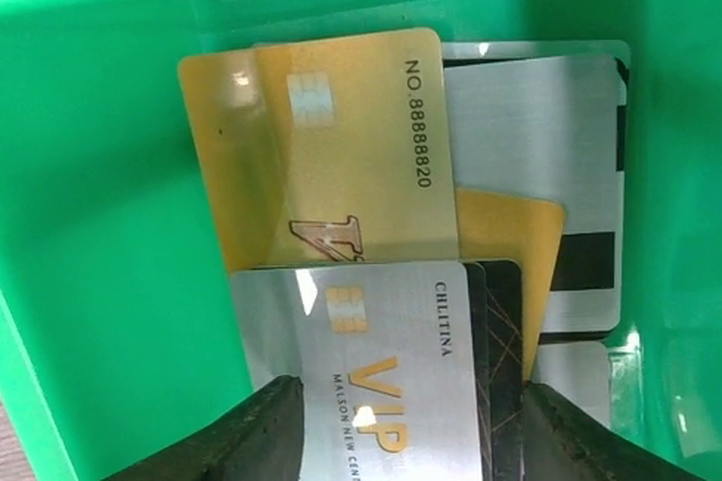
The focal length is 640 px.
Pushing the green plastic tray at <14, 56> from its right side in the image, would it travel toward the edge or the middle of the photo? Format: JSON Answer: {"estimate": "the edge"}
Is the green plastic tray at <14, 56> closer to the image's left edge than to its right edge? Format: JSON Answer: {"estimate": "yes"}
